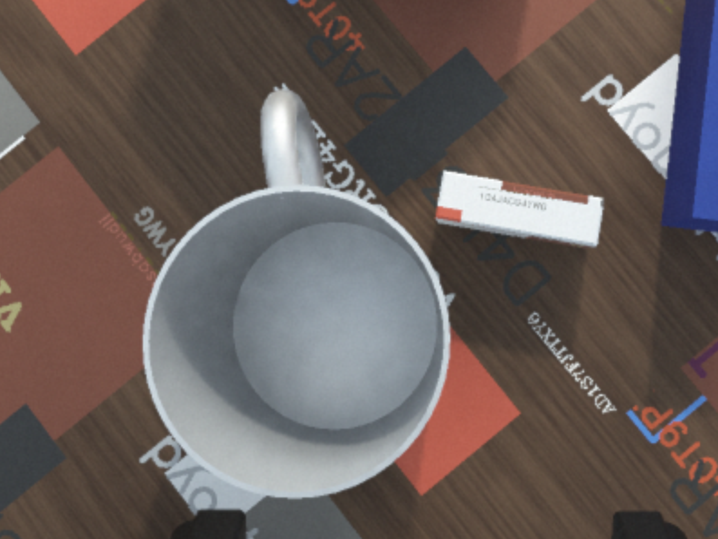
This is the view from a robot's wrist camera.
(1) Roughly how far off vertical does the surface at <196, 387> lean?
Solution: 4 deg.
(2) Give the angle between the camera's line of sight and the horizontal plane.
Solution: 83 deg.
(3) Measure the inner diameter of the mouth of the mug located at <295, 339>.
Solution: 8 cm.
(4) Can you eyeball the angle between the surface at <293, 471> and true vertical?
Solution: 3 deg.
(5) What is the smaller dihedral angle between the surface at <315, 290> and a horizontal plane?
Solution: 0 deg.
